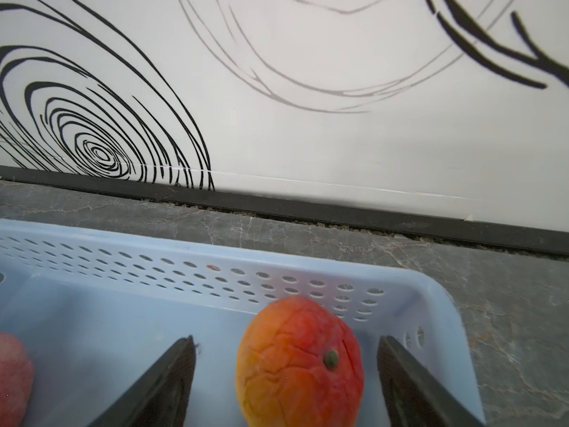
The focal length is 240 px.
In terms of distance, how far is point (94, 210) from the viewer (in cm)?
26.5

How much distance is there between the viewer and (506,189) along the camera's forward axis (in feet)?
0.67

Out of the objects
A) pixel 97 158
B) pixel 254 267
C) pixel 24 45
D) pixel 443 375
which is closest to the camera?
pixel 443 375

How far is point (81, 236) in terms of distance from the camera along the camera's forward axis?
143 millimetres

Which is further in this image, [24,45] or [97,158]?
[97,158]

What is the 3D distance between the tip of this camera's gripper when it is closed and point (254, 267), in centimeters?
4.3

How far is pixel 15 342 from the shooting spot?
0.532ft

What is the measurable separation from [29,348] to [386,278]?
0.27 metres

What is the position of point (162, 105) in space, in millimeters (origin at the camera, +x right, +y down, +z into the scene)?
(-115, -96, 226)

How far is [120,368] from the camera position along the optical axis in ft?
0.57

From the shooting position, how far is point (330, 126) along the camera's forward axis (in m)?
0.20

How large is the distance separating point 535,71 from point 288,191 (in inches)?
7.94

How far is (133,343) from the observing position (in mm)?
182

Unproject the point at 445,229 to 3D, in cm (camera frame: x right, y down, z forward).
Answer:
(15.4, 1.4, 22.8)

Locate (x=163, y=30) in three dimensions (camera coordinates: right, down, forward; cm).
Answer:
(-9.0, -12.6, 17.6)

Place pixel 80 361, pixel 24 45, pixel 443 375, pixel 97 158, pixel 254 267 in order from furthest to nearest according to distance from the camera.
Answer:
1. pixel 97 158
2. pixel 24 45
3. pixel 80 361
4. pixel 254 267
5. pixel 443 375

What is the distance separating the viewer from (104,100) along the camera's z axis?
0.775 feet

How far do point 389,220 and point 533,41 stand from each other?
14.9 centimetres

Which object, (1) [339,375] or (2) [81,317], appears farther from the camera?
(2) [81,317]

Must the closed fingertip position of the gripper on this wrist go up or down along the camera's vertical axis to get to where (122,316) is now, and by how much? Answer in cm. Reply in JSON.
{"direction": "down", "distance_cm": 2.8}

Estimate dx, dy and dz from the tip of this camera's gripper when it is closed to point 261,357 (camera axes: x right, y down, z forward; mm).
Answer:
(-11, 6, 4)

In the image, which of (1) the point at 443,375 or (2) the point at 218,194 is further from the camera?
(2) the point at 218,194

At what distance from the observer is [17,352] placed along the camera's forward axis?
159 mm

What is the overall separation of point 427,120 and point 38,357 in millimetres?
340

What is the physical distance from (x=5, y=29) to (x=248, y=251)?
285 millimetres

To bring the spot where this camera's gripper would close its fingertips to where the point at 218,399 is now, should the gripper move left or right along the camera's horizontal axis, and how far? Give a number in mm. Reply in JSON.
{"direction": "left", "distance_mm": 44}

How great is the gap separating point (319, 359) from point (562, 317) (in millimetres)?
193
